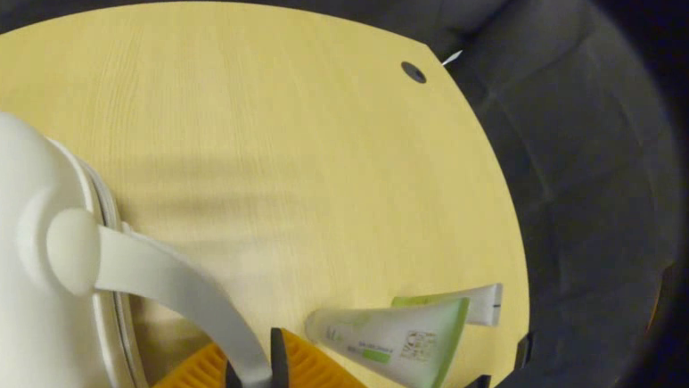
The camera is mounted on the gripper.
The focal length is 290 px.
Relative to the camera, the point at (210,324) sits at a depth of 77 mm.
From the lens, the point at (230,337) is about 82 mm away.
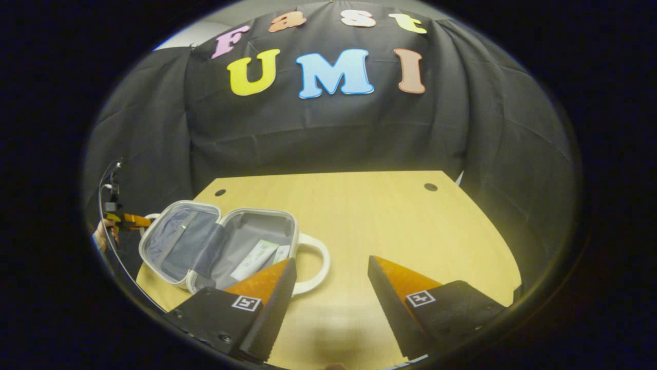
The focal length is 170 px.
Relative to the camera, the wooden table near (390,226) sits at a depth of 405 mm.
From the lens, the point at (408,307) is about 63 mm away.
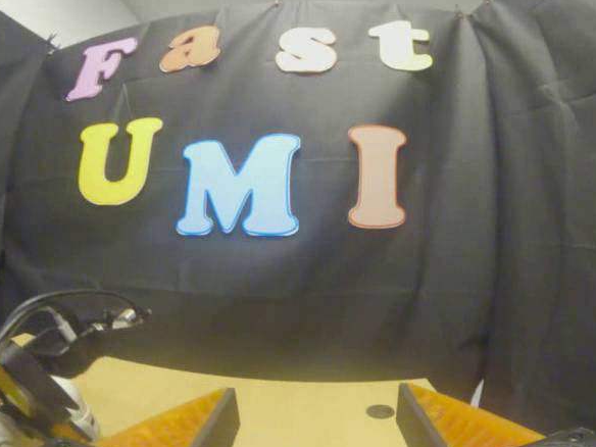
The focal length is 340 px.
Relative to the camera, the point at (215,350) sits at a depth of 753 mm.
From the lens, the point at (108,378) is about 538 mm away.
